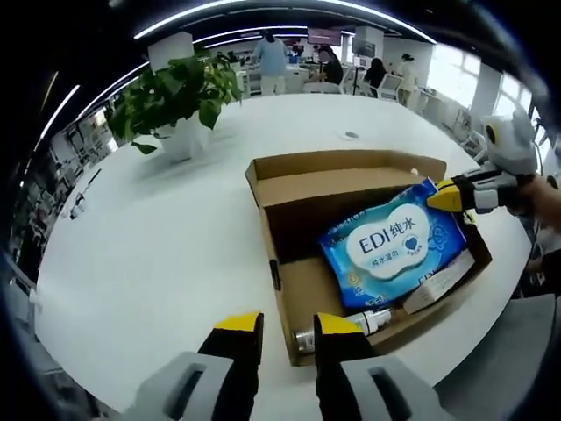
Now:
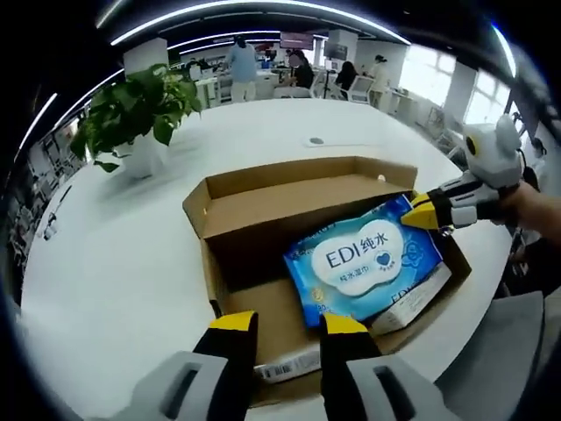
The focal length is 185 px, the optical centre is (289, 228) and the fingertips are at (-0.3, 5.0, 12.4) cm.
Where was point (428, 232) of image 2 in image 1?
[452, 216]
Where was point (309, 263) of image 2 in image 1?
[345, 249]
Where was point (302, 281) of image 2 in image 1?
[339, 266]
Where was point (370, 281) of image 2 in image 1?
[399, 265]
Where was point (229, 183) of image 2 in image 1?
[274, 166]
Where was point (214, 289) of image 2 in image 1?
[274, 251]
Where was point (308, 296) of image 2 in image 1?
[345, 280]
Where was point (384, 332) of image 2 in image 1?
[412, 311]
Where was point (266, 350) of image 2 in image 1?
[308, 320]
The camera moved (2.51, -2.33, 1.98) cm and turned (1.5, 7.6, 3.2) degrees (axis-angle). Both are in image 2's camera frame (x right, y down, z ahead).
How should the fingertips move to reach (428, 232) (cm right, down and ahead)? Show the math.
Match in image 1: (452, 216)
Lens distortion: too large to triangulate
Depth by eye ≈ 18.2 cm
Right of the camera ≈ 17.2 cm
Down from the camera ≈ 0.6 cm
Offset = (right, down, depth) - fingertips = (17.2, 0.6, 18.2) - (-0.3, 5.0, 12.4) = (17.5, -4.4, 5.8) cm
Between the fingers? no
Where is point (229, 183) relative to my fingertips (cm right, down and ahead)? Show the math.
Match in image 1: (274, 166)
Lens distortion: too large to triangulate
Depth by eye ≈ 29.1 cm
Right of the camera ≈ -10.0 cm
Down from the camera ≈ -7.4 cm
Offset = (right, down, depth) - fingertips = (-10.0, -7.4, 29.1) - (-0.3, 5.0, 12.4) = (-9.7, -12.4, 16.7) cm
Between the fingers? no
